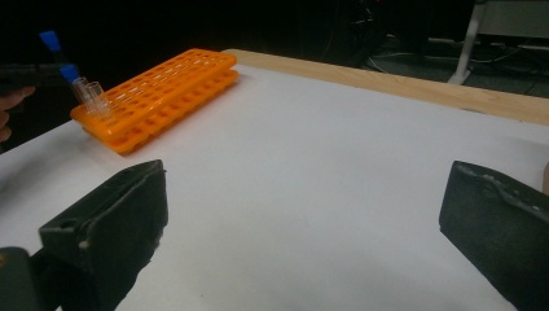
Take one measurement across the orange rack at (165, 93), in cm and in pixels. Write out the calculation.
True span ≈ 24.1 cm
Opposite edges: (92, 135), (236, 60)
Span in pixels = √((236 − 92)² + (135 − 60)²) = 162 px
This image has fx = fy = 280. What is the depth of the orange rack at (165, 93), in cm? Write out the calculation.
Distance from the camera = focal length × true span ÷ span in pixels = 280 × 24.1 ÷ 162 = 41.7 cm
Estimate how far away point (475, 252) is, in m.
0.076
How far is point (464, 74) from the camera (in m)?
1.475
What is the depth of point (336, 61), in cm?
162.0
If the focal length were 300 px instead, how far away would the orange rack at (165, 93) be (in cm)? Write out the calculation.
Distance from the camera = focal length × true span ÷ span in pixels = 300 × 24.1 ÷ 162 = 44.6 cm
